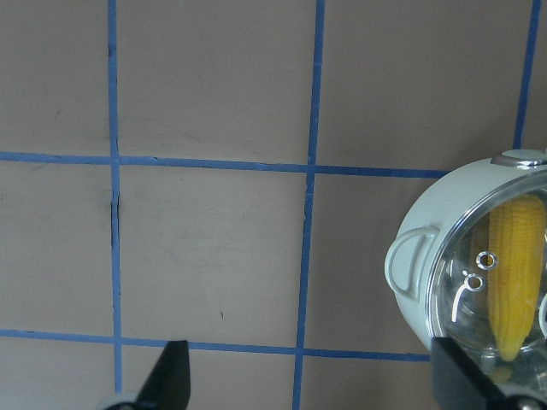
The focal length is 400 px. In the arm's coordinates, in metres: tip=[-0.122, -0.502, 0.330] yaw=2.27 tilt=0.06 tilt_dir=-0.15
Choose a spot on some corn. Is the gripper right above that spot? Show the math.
Corn: pixel (517, 221)
Where the gripper would land: (297, 215)
Offset right in the picture ≈ 0.213 m
Offset up in the picture ≈ 0.008 m
Picture right, in the arm's axes = (cos(yaw), sin(yaw)) = (cos(2.27), sin(2.27)) = (-0.644, 0.765)
Picture up, in the arm's axes = (-sin(yaw), cos(yaw)) = (-0.765, -0.644)
Move = offset right * picture right + offset up * picture up = 0.213 * (-0.644, 0.765) + 0.008 * (-0.765, -0.644) = (-0.143, 0.158) m
New position = tip + move = (-0.122, -0.502) + (-0.143, 0.158) = (-0.265, -0.344) m
Length of the move = sqrt((-0.143)^2 + 0.158^2) = 0.213 m
Lined up (within 0.02 m)? 0.213 >= 0.02, so no
